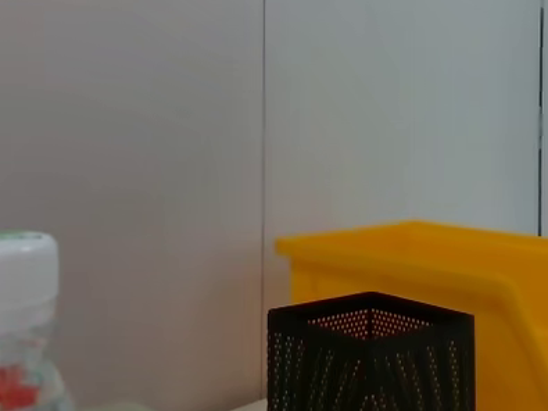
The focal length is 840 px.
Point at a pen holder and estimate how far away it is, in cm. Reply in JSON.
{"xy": [371, 370], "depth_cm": 35.3}
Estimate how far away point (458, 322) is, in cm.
38.5
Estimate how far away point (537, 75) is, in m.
0.898
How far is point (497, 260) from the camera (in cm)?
57.9
